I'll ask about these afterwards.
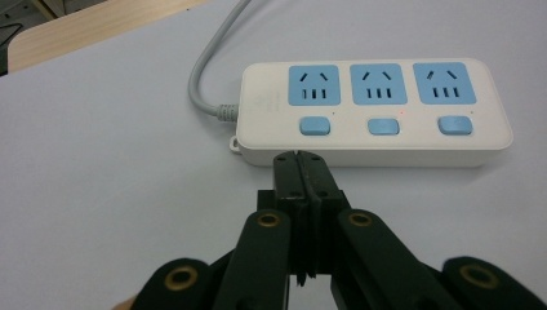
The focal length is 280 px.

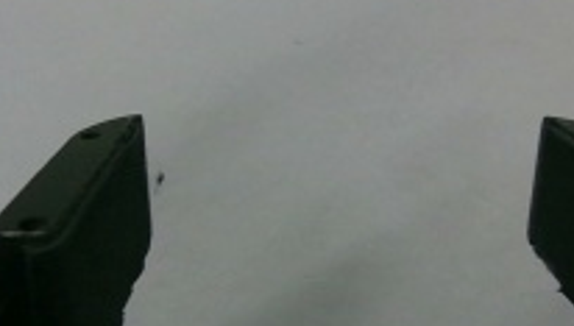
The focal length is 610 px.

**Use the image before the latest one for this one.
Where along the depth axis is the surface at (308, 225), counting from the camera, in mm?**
It's roughly 79 millimeters from the lens.

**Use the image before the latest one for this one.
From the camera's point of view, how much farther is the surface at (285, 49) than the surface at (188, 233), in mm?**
Looks like 62 millimeters.

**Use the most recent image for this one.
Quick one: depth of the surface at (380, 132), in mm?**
Looks like 160 millimeters.

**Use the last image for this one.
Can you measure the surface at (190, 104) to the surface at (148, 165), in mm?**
Somewhere around 21 millimeters.

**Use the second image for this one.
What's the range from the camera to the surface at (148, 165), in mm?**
Around 162 millimeters.

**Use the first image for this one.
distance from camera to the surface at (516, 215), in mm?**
The surface at (516, 215) sits about 170 millimeters away.

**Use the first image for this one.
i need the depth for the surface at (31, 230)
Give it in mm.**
I'd estimate 191 millimeters.

